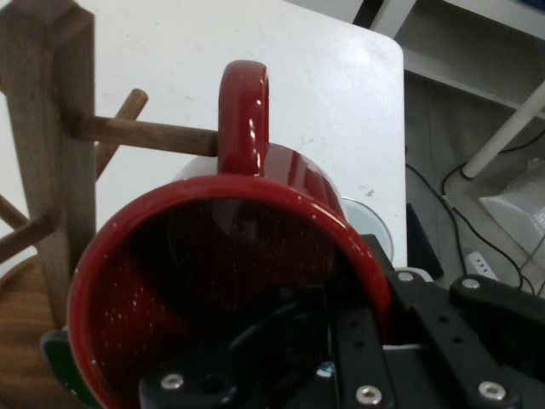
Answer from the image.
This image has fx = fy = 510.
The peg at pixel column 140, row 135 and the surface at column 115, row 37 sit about 44 centimetres from each other.
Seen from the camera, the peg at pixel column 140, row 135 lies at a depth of 18 centimetres.
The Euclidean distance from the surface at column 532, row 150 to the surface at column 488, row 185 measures 24 centimetres.
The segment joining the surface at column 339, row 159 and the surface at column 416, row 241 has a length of 68 centimetres.
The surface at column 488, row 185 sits 140 centimetres from the camera.
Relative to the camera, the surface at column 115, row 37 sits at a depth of 57 centimetres.
